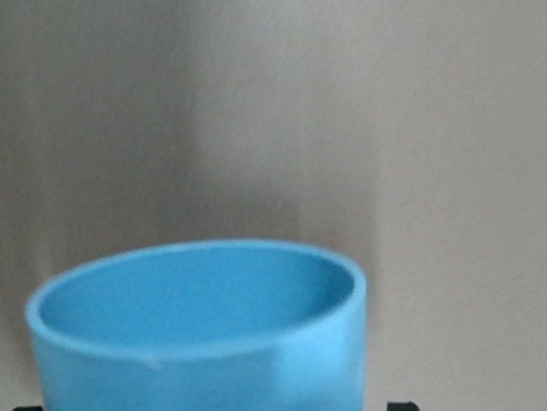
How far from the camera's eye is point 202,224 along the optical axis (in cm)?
17.9

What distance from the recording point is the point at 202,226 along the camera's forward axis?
0.179 metres

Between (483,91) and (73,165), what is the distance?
129 mm

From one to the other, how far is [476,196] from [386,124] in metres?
0.040

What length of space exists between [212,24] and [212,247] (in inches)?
2.60

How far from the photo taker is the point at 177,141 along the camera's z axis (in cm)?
17.2

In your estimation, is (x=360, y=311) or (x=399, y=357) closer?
(x=360, y=311)

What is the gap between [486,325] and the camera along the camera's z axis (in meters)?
0.196

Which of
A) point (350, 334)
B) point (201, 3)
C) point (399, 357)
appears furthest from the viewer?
point (399, 357)

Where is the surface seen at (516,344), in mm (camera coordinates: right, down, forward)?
(82, 47, 198)

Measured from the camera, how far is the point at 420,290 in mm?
191

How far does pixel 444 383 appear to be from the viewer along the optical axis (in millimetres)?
195

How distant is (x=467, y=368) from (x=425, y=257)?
4.1 cm

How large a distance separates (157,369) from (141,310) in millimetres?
54

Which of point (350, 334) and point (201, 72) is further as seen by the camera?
point (201, 72)

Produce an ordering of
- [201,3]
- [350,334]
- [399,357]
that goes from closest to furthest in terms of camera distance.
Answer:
1. [350,334]
2. [201,3]
3. [399,357]

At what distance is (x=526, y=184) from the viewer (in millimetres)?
189

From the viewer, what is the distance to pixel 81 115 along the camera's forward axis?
171 millimetres

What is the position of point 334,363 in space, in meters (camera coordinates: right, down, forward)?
(0.014, 0.038, 0.139)

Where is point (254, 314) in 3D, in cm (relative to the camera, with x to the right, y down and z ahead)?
(-0.6, 3.2, 17.1)

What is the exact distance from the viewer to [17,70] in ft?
0.547

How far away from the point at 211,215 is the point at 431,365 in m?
0.089
